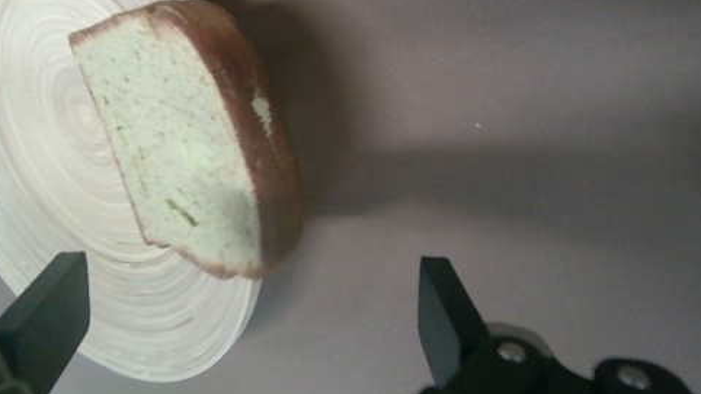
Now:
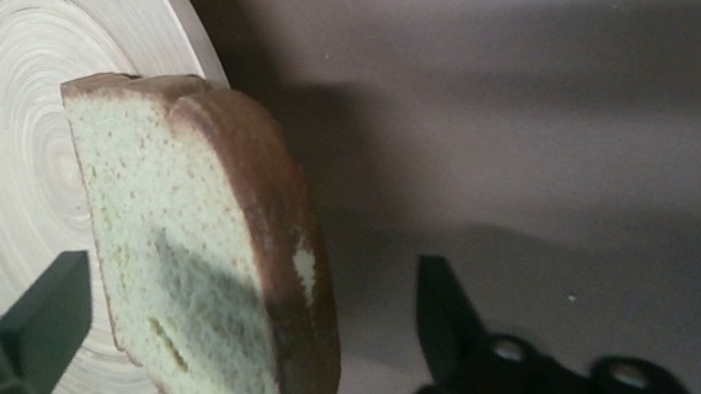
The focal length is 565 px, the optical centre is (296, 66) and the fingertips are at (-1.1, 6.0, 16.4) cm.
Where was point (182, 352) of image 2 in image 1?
[192, 211]
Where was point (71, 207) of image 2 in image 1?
[93, 145]
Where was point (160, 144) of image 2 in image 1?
[150, 49]
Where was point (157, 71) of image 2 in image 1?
[142, 5]
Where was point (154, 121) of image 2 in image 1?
[143, 32]
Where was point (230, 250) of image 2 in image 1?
[209, 109]
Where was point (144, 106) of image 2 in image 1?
[134, 23]
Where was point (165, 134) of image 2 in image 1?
[152, 39]
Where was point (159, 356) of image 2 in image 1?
[177, 226]
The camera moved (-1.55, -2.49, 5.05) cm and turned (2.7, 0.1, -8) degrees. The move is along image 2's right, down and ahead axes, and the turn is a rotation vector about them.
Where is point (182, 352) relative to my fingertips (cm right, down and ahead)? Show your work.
Same point in image 1: (192, 211)
Lens distortion: small
Corrected for the turn = (192, 211) rotated by (-2.7, -0.1, 8) degrees = (168, 223)
Shift in y = 223 - 352 = -129 px
Pixels from centre = 223 - 66 = 157 px
Depth = (focal length * move down - pixels from centre * move ahead) / shift = (565 * (-2.49) - 157 * 5.05) / (-129) = (-1406.85 - 792.85) / (-129) = -2199.7 / (-129) = 17.1 cm
Right of the camera ~ -3.5 cm
Down from the camera ~ 8.8 cm
From the fingertips = (right, down, depth) - fingertips = (-3.5, 8.8, 17.1) - (-1.1, 6.0, 16.4) = (-2.4, 2.8, 0.7) cm
Between the fingers? no
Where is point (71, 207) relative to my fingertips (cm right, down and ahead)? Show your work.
Same point in image 1: (93, 145)
Lens distortion: small
Corrected for the turn = (93, 145) rotated by (-2.7, -0.1, 8) degrees = (80, 143)
Shift in y = 143 - 207 = -64 px
Pixels from centre = 143 - 66 = 77 px
Depth = (focal length * move down - pixels from centre * move ahead) / shift = (565 * (-2.49) - 77 * 5.05) / (-64) = (-1406.85 - 388.85) / (-64) = -1795.7 / (-64) = 28.1 cm
Right of the camera = (x - centre x) * depth / focal length = (71 - 296) * 28.1 / 565 = -11.2 cm
Down from the camera = (y - centre y) * depth / focal length = (207 - 66) * 28.1 / 565 = 7.0 cm
From the fingertips = (right, down, depth) - fingertips = (-11.2, 7.0, 28.1) - (-1.1, 6.0, 16.4) = (-10.1, 1.0, 11.7) cm
Between the fingers? no
